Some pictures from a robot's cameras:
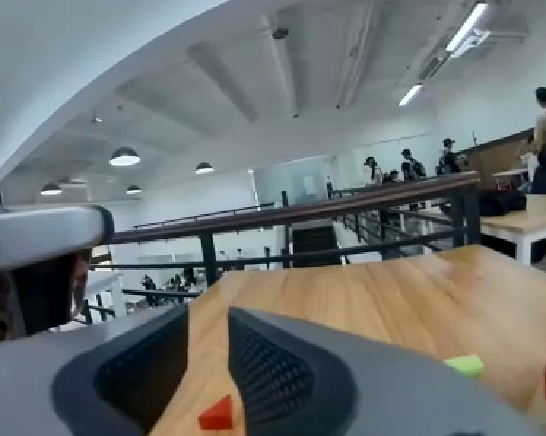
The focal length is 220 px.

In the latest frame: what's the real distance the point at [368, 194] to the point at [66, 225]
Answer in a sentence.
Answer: The Euclidean distance from the point at [368, 194] to the point at [66, 225] measures 3.3 ft.
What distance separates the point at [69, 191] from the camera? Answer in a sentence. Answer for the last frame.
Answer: The distance between the camera and the point at [69, 191] comes out to 13.5 ft.
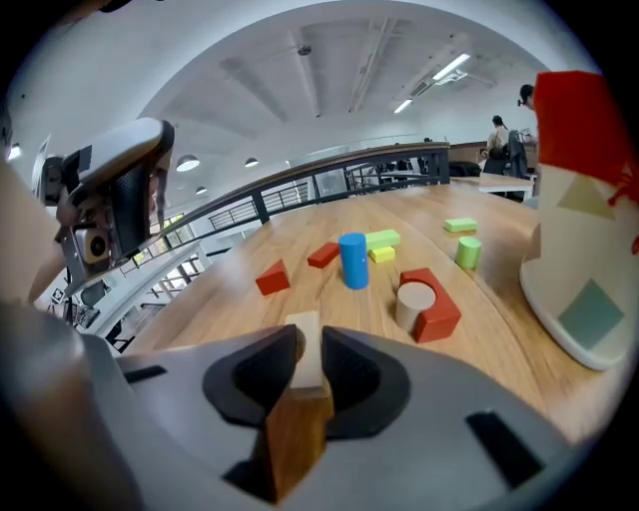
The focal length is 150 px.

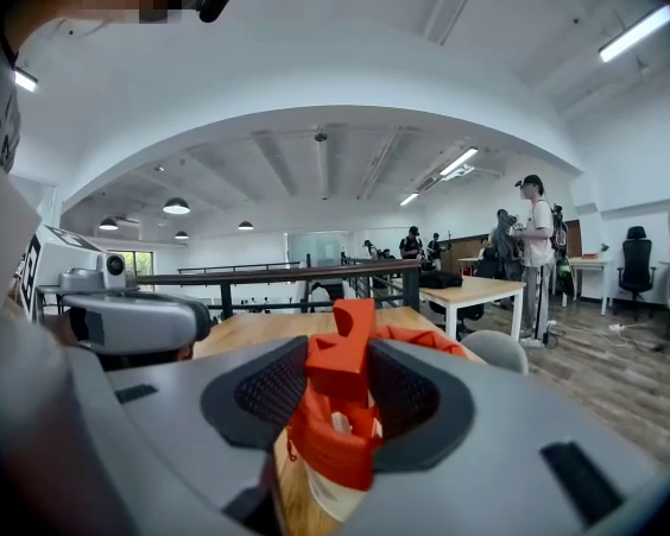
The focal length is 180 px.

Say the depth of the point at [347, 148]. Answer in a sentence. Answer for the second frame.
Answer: Measured from the camera, the point at [347, 148] is 16.9 ft away.
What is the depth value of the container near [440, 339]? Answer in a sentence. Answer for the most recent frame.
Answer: Along the camera's viewing axis, the container near [440, 339] is 0.6 ft out.
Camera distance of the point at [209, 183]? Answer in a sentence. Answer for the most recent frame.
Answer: The estimated depth of the point at [209, 183] from the camera is 13.6 ft.
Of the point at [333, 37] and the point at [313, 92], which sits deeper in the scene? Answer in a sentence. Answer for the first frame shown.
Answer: Of the point at [333, 37] and the point at [313, 92], the one with the larger depth is the point at [313, 92].
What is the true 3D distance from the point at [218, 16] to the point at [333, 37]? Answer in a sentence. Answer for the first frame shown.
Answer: As the crow flies, the point at [218, 16] to the point at [333, 37] is 10.0 ft.
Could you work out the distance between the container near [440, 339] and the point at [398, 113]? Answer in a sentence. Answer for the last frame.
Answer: The estimated distance from the point at [398, 113] to the container near [440, 339] is 5.0 ft.
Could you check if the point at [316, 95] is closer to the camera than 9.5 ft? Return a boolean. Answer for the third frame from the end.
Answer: false
